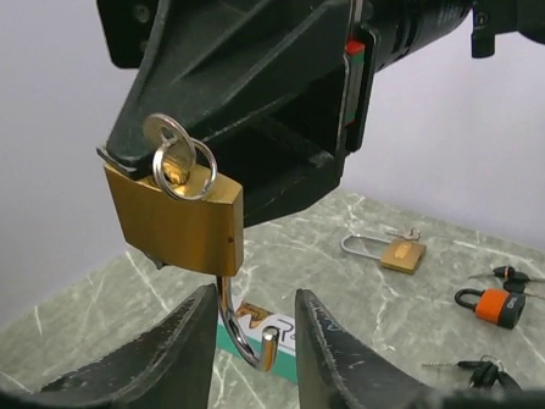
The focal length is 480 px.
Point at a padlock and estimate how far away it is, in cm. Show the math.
Location: (500, 307)
Edge pixels: (454, 296), (521, 313)
Apparent size = sqrt((521 - 454)^2 + (313 - 296)^2) = 69 px
Physical size: about 7.4 cm
Distance = focal length * physical size / apparent size = 480 * 7.4 / 69 = 51.5 cm
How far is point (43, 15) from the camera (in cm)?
55.2
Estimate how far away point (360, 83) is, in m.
0.168
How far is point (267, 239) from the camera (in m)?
0.718
